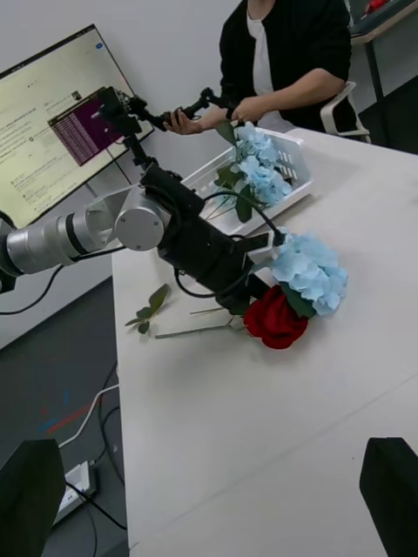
the red rose at pixel (273, 319)_width: 3.0 inches
the red rose at pixel (273, 319) or the broad serrated leaf at pixel (160, 297) farther away: the broad serrated leaf
